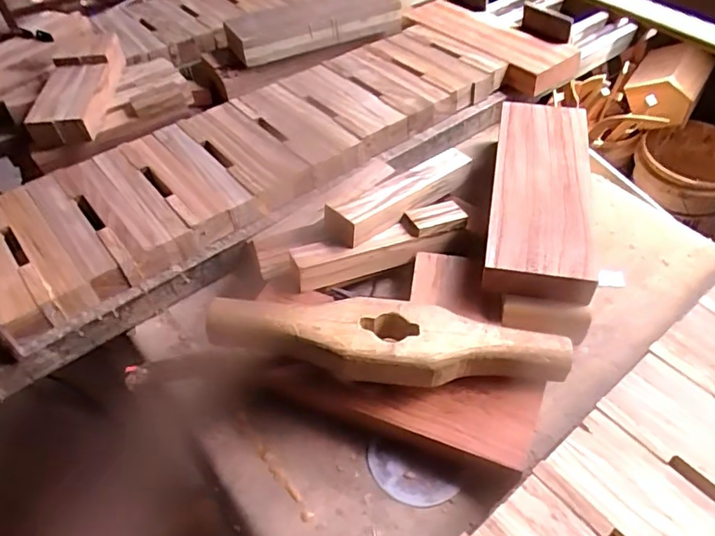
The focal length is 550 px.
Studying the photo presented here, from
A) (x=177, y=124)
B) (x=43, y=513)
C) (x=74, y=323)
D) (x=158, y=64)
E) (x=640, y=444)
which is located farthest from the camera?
(x=43, y=513)

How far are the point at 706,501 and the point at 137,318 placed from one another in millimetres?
688

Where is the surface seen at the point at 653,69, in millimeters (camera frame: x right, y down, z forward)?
(818, -548, 1451)

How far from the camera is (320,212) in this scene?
81.3cm

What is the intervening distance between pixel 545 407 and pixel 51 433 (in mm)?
1474

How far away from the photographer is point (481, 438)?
0.573 m

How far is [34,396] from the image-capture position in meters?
1.603

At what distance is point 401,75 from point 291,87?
199mm

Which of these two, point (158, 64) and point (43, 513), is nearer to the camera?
point (158, 64)

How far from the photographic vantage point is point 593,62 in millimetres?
1109

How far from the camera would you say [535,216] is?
2.315 ft

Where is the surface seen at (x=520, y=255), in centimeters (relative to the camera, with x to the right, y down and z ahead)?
(20.0, -1.6, 65.8)

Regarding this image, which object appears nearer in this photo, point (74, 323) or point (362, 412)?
point (362, 412)

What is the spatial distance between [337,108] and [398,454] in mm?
600

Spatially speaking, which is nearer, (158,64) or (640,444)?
(640,444)

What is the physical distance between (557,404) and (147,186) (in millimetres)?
642

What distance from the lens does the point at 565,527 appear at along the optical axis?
46.6cm

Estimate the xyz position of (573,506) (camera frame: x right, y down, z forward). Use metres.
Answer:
(0.194, 0.214, 0.476)

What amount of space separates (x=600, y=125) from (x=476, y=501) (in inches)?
48.32

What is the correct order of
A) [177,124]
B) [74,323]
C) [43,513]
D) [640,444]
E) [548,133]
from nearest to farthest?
[640,444]
[74,323]
[548,133]
[177,124]
[43,513]

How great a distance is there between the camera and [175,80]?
3.263ft

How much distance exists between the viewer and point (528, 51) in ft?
3.346

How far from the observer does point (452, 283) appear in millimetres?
740
